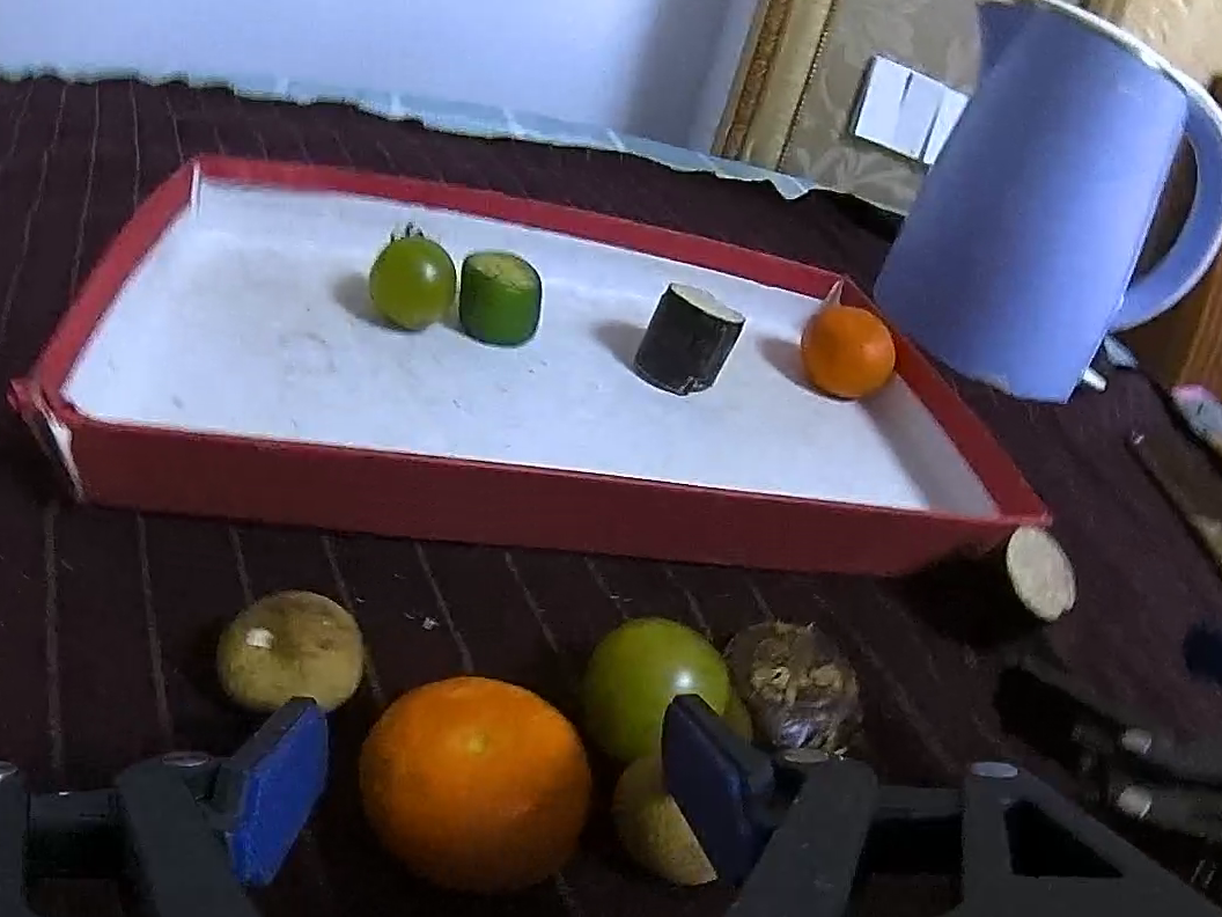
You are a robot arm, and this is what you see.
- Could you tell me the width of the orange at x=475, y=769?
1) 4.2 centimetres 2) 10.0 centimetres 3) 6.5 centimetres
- 1
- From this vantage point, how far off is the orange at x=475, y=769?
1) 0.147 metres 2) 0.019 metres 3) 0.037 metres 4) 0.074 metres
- 1
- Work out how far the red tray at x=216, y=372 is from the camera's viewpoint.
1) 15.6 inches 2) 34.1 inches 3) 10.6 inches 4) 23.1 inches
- 3
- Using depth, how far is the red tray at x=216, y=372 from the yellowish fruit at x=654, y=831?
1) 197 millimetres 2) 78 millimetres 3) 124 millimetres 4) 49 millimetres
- 1
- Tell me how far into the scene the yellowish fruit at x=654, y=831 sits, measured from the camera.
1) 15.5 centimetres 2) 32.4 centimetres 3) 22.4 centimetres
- 1
